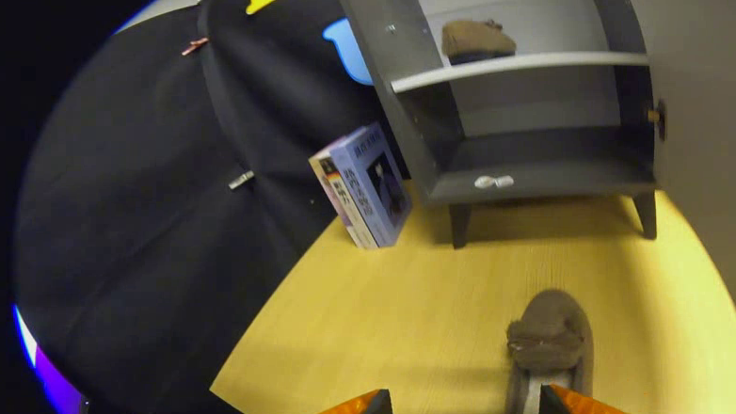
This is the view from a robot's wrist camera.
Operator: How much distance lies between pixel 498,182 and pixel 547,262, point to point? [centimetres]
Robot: Around 14.7 centimetres.
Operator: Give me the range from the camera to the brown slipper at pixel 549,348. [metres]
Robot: 0.206 metres.
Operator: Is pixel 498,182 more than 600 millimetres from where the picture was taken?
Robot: no
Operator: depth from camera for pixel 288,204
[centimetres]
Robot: 97.8 centimetres or so.
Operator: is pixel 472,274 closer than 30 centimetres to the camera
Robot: no
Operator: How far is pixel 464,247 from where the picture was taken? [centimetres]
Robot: Roughly 47.8 centimetres.
